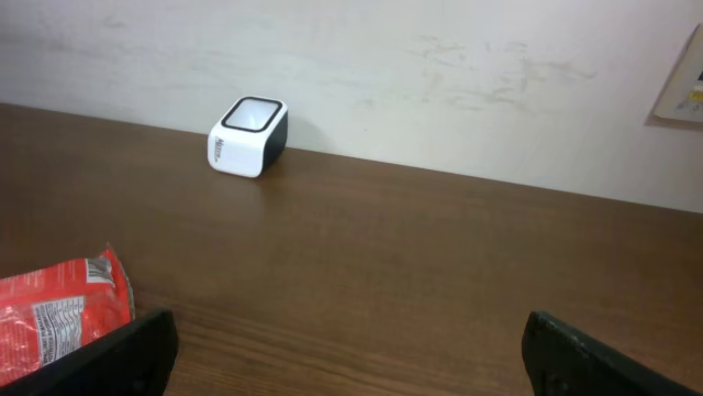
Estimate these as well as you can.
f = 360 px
The approach depth from the fingertips to the red pack at pixel (x=64, y=301) is about 12 cm.
